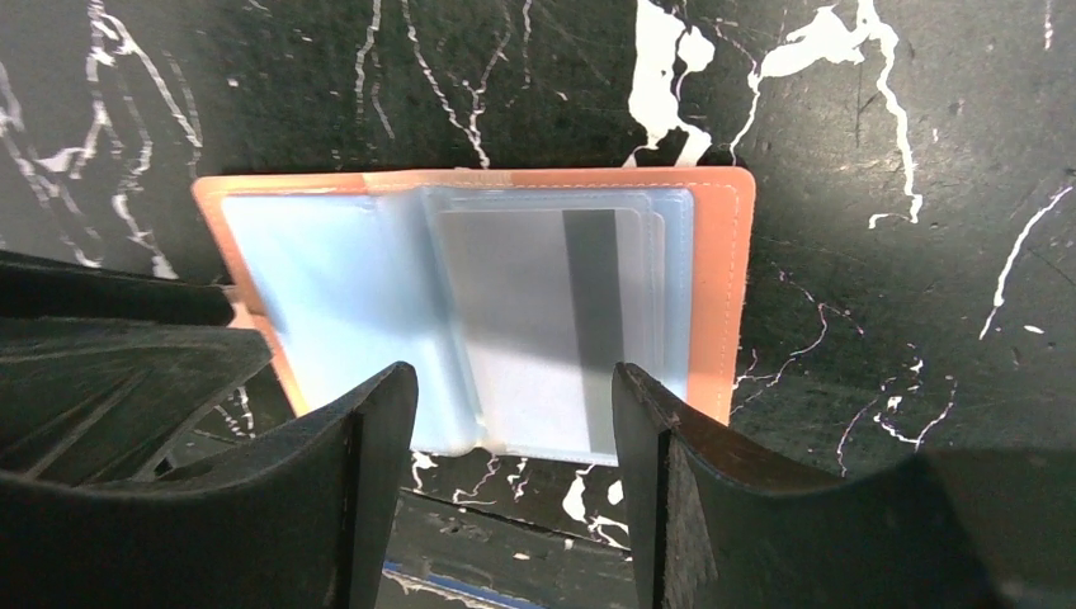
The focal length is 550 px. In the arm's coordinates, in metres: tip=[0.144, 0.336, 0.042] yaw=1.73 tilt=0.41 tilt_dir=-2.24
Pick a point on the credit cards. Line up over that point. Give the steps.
Credit cards: at (546, 319)
Going straight down, the gripper lands at: (526, 342)
Gap right in the picture ~ 0.006 m
Gap up in the picture ~ 0.009 m
Picture right, in the arm's axes = (cos(yaw), sin(yaw)) = (cos(1.73), sin(1.73)) = (-0.159, 0.987)
Picture up, in the arm's axes = (-sin(yaw), cos(yaw)) = (-0.987, -0.159)
Move = gap right * picture right + gap up * picture up = 0.006 * (-0.159, 0.987) + 0.009 * (-0.987, -0.159) = (-0.010, 0.004) m
Goal = tip + move = (0.144, 0.336) + (-0.010, 0.004) = (0.134, 0.340) m
Length of the move = sqrt((-0.010)**2 + 0.004**2) = 0.011 m
Already lined up (within 0.02 m)? 0.011 < 0.02, so yes
